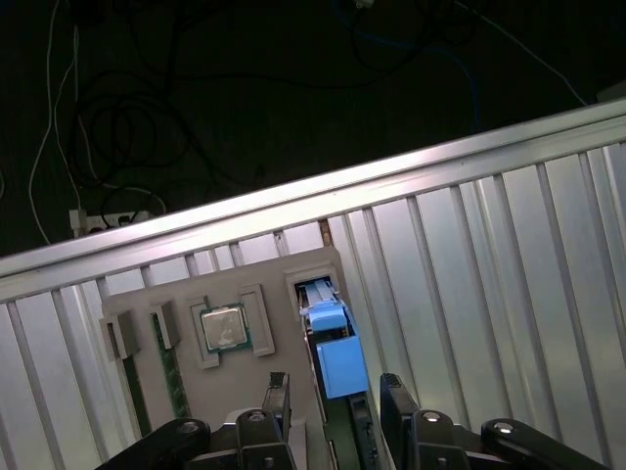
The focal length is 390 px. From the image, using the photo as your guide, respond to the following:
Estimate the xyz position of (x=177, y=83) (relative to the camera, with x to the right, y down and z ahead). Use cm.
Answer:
(-40.2, -46.4, 113.9)

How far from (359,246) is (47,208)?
1.173 meters

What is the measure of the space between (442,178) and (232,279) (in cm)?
20.1

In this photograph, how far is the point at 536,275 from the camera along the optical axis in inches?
13.53

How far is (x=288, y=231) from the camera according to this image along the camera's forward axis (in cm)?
33.6

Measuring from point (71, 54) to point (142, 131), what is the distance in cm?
30.7

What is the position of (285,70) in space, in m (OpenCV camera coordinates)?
(-0.083, -0.506, 1.146)

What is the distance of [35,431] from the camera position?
0.335 meters

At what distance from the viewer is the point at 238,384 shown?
0.328 metres

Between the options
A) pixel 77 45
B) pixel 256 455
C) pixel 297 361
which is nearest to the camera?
pixel 256 455

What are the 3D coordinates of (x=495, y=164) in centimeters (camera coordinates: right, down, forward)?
(16.0, -6.7, 33.8)

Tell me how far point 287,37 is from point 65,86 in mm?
676

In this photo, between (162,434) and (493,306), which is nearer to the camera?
(162,434)

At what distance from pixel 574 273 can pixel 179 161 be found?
1059mm

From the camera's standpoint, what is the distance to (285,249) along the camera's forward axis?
33.6cm

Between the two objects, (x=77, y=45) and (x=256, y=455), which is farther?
(x=77, y=45)

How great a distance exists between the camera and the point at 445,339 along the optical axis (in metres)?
0.343

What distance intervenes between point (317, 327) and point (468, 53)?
125.1 cm

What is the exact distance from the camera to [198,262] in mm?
333

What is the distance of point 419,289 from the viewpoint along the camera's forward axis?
34.1cm

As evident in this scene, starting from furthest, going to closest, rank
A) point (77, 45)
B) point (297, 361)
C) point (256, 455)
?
point (77, 45) > point (297, 361) > point (256, 455)

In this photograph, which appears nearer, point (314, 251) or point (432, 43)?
point (314, 251)

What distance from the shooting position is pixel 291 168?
45.62 inches
